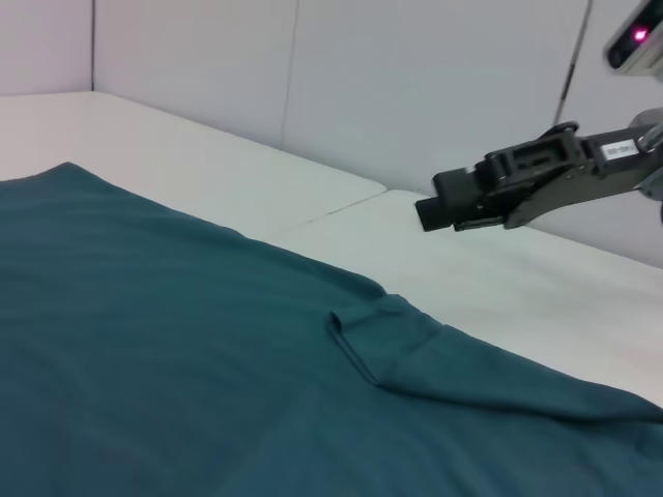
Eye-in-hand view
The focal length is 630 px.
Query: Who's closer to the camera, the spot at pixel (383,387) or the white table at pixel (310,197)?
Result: The spot at pixel (383,387), by the look of it.
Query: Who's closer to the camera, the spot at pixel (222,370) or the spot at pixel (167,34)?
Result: The spot at pixel (222,370), by the look of it.
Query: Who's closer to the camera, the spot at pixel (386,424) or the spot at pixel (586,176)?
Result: The spot at pixel (386,424), by the look of it.
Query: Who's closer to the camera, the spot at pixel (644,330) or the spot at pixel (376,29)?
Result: The spot at pixel (644,330), by the look of it.
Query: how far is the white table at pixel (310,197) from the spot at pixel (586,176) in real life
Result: They're about 0.389 meters apart.
